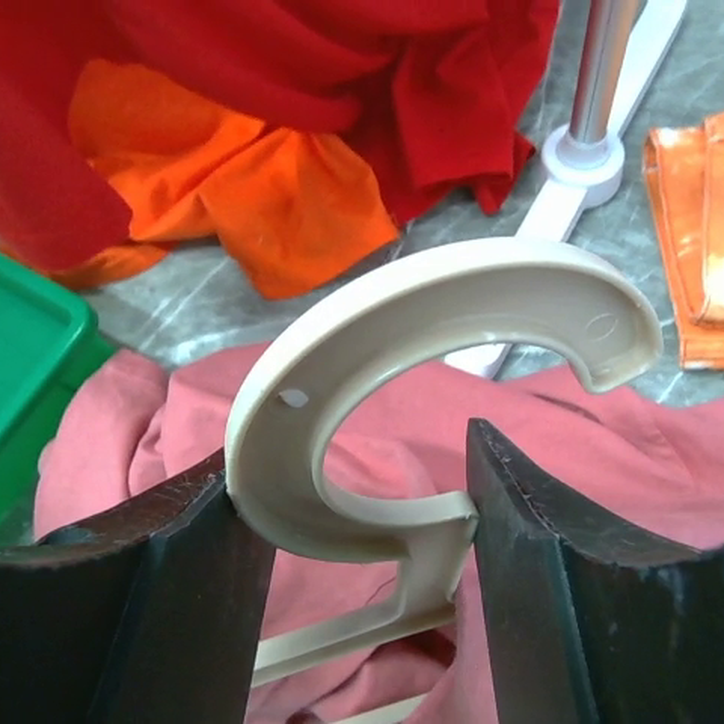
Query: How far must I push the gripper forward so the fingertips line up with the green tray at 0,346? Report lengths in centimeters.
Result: Roughly 20.0cm
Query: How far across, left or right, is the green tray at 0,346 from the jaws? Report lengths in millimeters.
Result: Left by 287mm
